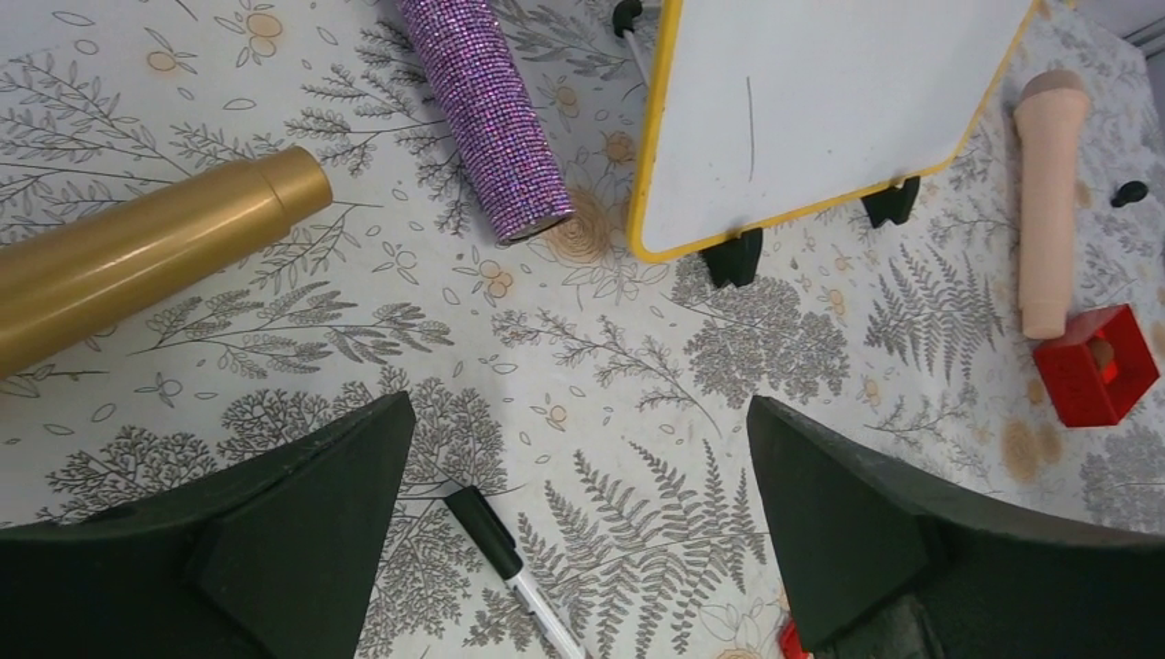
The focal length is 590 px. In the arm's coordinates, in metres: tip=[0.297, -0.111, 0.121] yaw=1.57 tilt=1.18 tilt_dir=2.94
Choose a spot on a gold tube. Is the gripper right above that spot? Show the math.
Gold tube: pixel (91, 271)
Going straight down, the gripper lands at: (461, 443)
Offset right in the picture ≈ -0.125 m
Offset up in the picture ≈ 0.044 m
Picture right, in the arm's axes = (cos(yaw), sin(yaw)) = (cos(1.57), sin(1.57)) = (0.001, 1.000)
Picture up, in the arm's axes = (-sin(yaw), cos(yaw)) = (-1.000, 0.001)
Move = offset right × picture right + offset up × picture up = -0.125 × (0.001, 1.000) + 0.044 × (-1.000, 0.001) = (-0.044, -0.125) m
Goal = tip + move = (0.297, -0.111) + (-0.044, -0.125) = (0.253, -0.236) m
Length of the move = √((-0.044)² + (-0.125)²) = 0.133 m
Lined up (within 0.02 m)? 0.133 ≥ 0.02, so no
